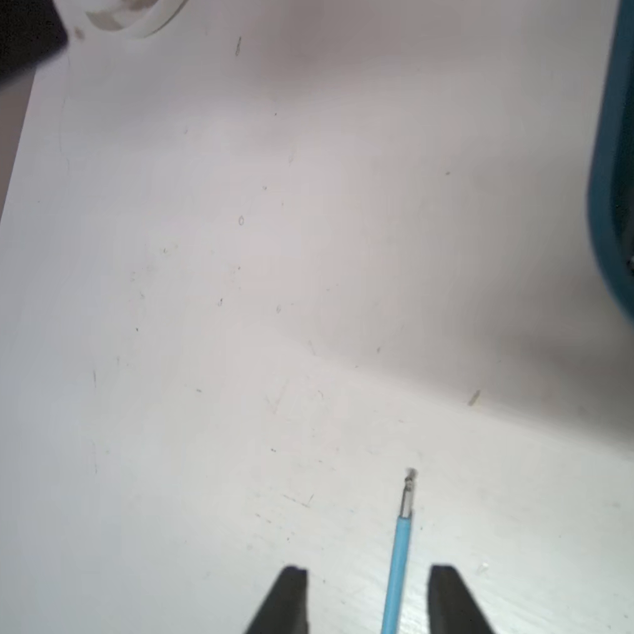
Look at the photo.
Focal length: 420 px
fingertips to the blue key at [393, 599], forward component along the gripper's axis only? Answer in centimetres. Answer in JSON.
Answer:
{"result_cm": 6.0}
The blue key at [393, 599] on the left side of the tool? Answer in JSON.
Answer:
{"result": false}
